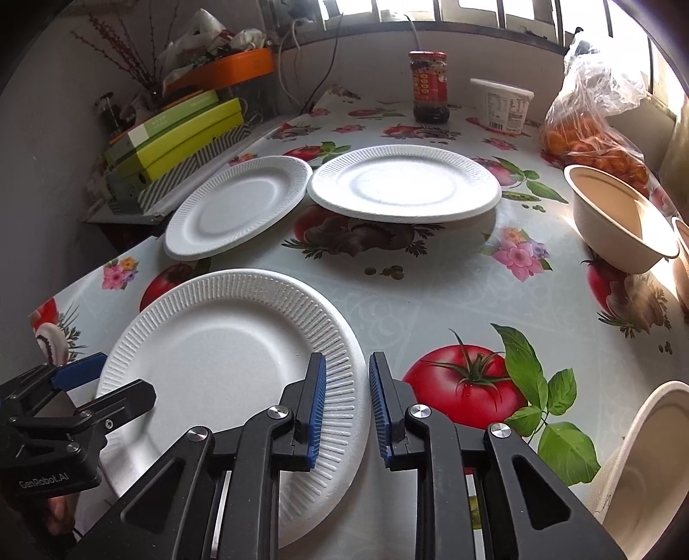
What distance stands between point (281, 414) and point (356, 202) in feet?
0.577

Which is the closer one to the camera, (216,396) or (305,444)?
(305,444)

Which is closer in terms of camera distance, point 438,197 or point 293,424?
point 293,424

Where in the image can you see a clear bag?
[590, 125]

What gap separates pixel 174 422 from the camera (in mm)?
118

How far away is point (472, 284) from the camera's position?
15.4 cm

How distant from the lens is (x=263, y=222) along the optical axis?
0.690 feet

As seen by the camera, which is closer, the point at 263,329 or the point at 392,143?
the point at 263,329

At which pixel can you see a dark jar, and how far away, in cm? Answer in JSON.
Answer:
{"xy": [429, 86], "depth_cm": 32.2}

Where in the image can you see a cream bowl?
(646, 465)

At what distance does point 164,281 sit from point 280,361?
167 millimetres

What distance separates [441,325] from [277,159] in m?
0.272

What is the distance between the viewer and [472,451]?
60mm

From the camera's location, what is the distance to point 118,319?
191 mm

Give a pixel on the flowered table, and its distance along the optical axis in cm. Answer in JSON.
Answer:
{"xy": [431, 302], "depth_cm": 15.1}

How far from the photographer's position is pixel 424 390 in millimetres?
120

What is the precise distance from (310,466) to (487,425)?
88 mm

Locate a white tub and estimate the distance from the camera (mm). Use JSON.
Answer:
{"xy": [502, 104], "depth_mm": 292}

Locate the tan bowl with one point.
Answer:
(620, 220)

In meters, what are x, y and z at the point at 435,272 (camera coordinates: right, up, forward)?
(0.059, 0.013, 0.165)

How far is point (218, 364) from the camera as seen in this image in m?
0.138

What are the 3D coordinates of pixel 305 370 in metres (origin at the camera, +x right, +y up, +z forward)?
(-0.019, -0.039, 0.126)

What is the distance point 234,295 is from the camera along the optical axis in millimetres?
156
